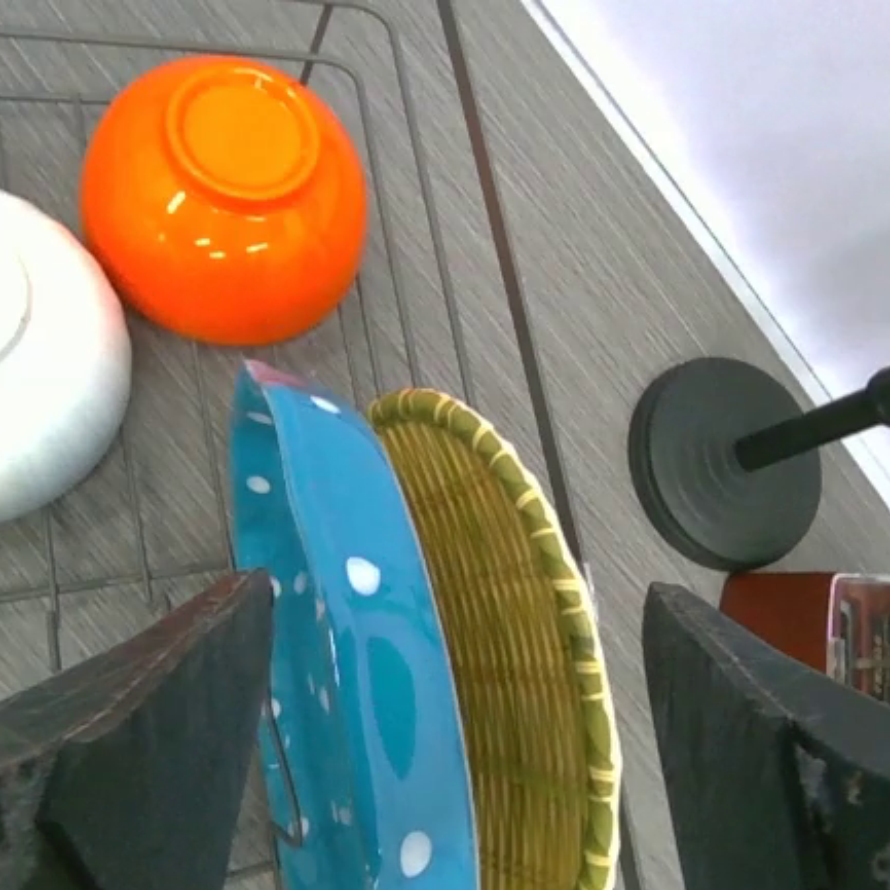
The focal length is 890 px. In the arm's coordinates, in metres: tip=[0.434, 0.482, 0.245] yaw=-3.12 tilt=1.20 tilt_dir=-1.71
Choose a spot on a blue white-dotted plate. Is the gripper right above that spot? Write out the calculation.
Blue white-dotted plate: pixel (377, 847)
Going straight down, the gripper lands at: (410, 615)
Offset right in the image ~ -0.005 m
Offset up in the image ~ -0.041 m
Image right, in the arm's axes = (cos(yaw), sin(yaw)) = (cos(-3.12), sin(-3.12)) = (-1.000, -0.022)
Image up, in the arm's axes = (-sin(yaw), cos(yaw)) = (0.022, -1.000)
Move = offset right * image right + offset up * image up = -0.005 * (-1.000, -0.022) + (-0.041) * (0.022, -1.000) = (0.004, 0.041) m
Target = tip + move = (0.434, 0.482) + (0.004, 0.041) = (0.438, 0.523) m
Distance to move = sqrt(0.004**2 + 0.041**2) = 0.041 m
Lined up (within 0.02 m)? 0.041 >= 0.02, so no
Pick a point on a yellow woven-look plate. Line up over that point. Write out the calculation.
Yellow woven-look plate: pixel (504, 574)
Going straight down, the gripper lands at: (410, 615)
Offset right in the image ~ 0.041 m
Offset up in the image ~ 0.020 m
Image right, in the arm's axes = (cos(yaw), sin(yaw)) = (cos(-3.12), sin(-3.12)) = (-1.000, -0.022)
Image up, in the arm's axes = (-sin(yaw), cos(yaw)) = (0.022, -1.000)
Move = offset right * image right + offset up * image up = 0.041 * (-1.000, -0.022) + 0.020 * (0.022, -1.000) = (-0.041, -0.021) m
Target = tip + move = (0.434, 0.482) + (-0.041, -0.021) = (0.393, 0.461) m
Distance to move = sqrt((-0.041)**2 + (-0.021)**2) = 0.046 m
Lined up before moving (within 0.02 m)? 0.046 >= 0.02, so no
